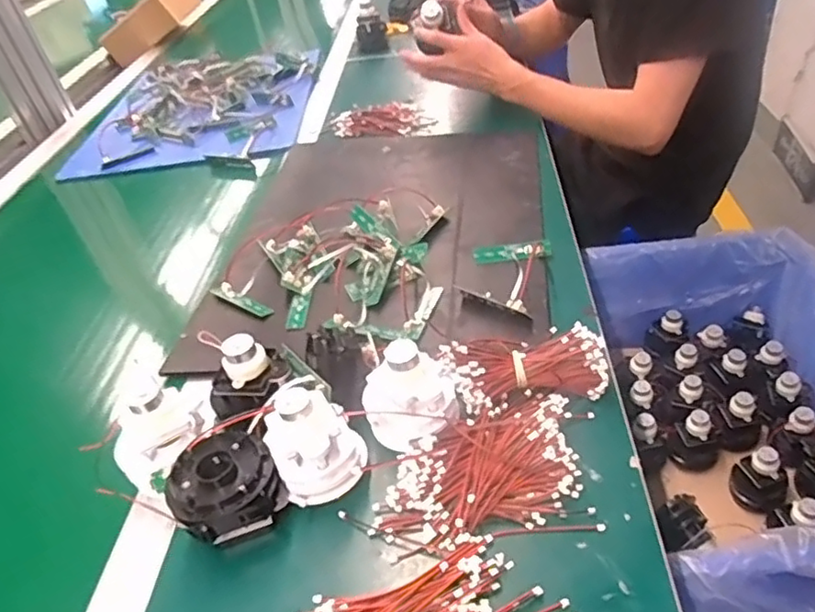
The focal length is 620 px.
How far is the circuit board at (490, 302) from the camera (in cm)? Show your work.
Endpoints: (460, 294), (531, 316)
True size ≈ 7.1 cm
Size in pixels = √((531 − 460)² + (316 − 294)²) = 74 px
Depth = focal length × true size / size in pixels = 620 × 7.1 / 74 = 59.5 cm
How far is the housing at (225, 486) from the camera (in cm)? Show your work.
Endpoints: (169, 510), (274, 463)
True size ≈ 8.1 cm
Size in pixels = √((274 − 169)² + (510 − 463)²) = 115 px
Depth = focal length × true size / size in pixels = 620 × 8.1 / 115 = 43.7 cm
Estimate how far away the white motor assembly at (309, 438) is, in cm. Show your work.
Endpoints: (315, 387), (315, 506)
True size ≈ 8.6 cm
Size in pixels = 506 − 387 = 119 px
Depth = focal length × true size / size in pixels = 620 × 8.6 / 119 = 44.8 cm
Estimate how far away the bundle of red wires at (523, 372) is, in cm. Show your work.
Endpoints: (451, 378), (606, 353)
True size ≈ 12.9 cm
Size in pixels = √((606 − 451)² + (378 − 353)²) = 157 px
Depth = focal length × true size / size in pixels = 620 × 12.9 / 157 = 50.9 cm
